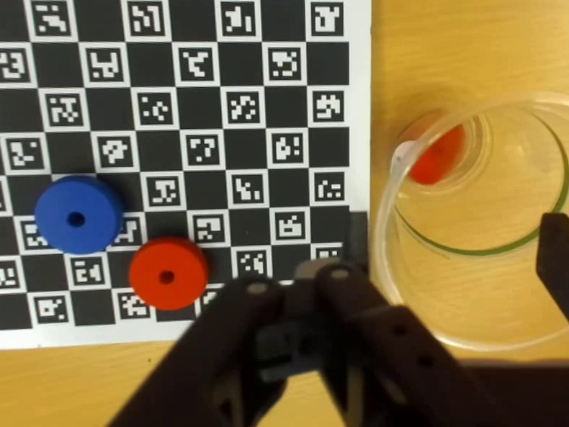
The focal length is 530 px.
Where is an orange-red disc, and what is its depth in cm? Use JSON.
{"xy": [167, 274], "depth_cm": 26.0}
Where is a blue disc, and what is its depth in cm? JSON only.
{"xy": [78, 208], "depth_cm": 24.3}
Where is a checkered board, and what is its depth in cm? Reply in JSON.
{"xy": [176, 87], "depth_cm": 24.3}
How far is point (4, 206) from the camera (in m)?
0.249
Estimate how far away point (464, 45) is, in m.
0.262
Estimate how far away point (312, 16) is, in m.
0.241
